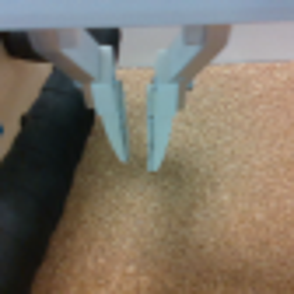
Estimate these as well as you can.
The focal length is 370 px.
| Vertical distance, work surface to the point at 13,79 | 13.0 centimetres |
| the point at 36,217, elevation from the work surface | 15.7 centimetres |
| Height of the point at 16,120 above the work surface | 11.0 centimetres |
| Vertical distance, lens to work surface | 27.1 centimetres |
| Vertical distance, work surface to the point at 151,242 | 0.0 centimetres |
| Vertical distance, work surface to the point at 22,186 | 16.4 centimetres |
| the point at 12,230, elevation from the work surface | 16.3 centimetres |
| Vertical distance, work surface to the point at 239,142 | 0.0 centimetres |
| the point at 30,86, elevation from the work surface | 11.4 centimetres |
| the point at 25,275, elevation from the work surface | 15.0 centimetres |
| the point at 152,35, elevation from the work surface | 3.7 centimetres |
